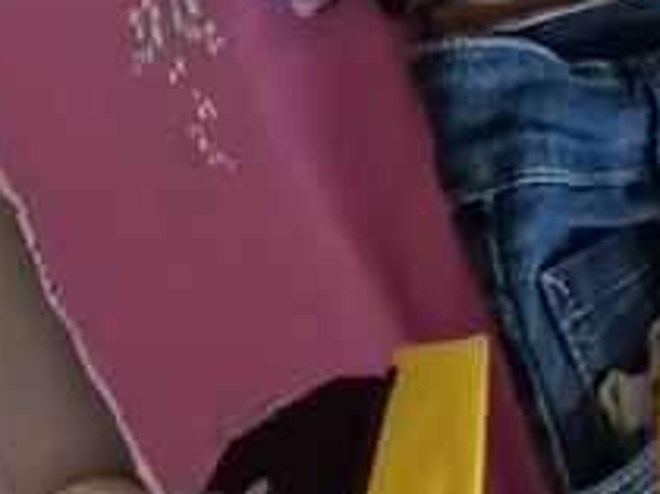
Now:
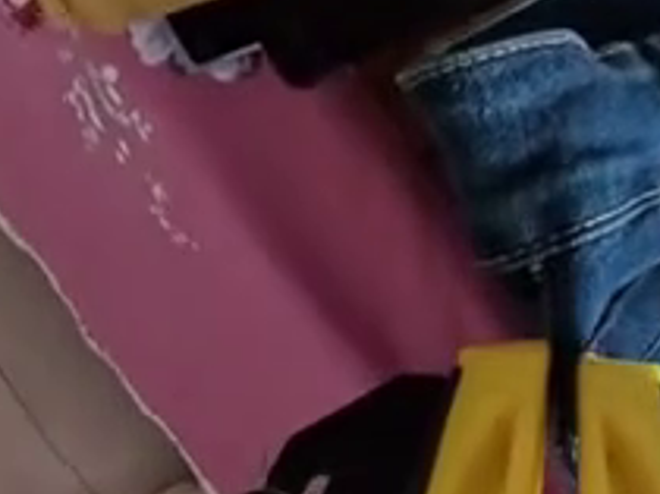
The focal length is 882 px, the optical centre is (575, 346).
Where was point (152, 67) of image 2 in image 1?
out of view
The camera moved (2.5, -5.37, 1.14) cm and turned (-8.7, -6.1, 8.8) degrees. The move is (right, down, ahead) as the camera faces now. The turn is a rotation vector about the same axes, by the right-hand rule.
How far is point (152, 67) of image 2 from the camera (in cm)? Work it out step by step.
In image 1: out of view, so can't triangulate
Depth ≈ 23.2 cm
